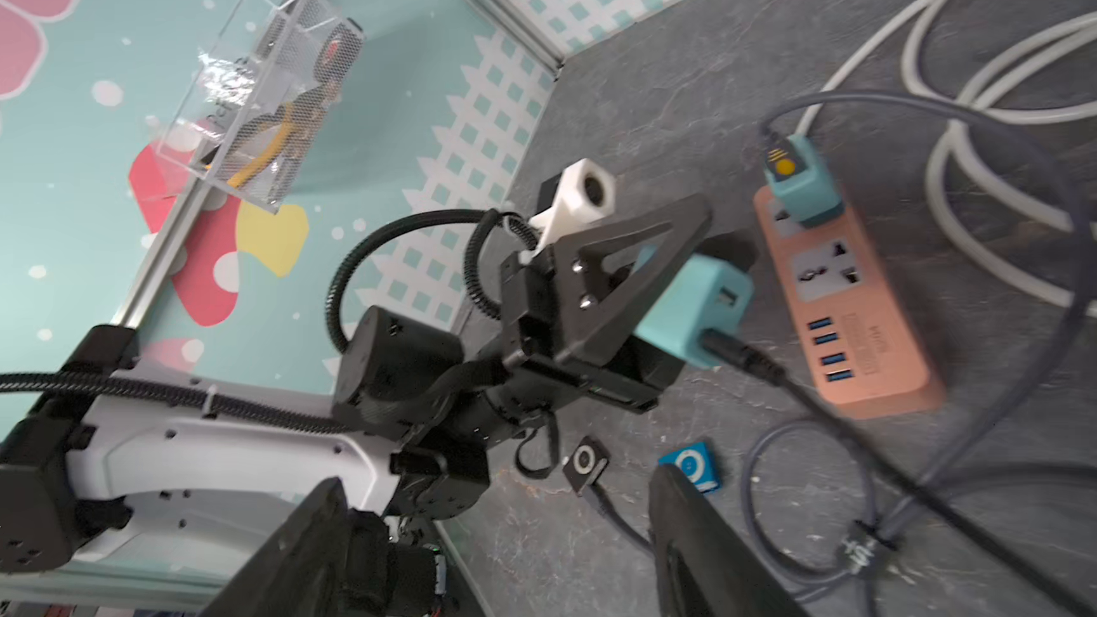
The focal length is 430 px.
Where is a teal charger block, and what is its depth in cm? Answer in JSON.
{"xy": [705, 299], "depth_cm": 16.8}
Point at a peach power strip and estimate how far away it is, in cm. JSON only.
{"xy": [870, 368], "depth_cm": 23.3}
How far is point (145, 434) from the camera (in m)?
0.234
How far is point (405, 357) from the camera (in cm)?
23.9
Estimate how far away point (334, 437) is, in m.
0.268
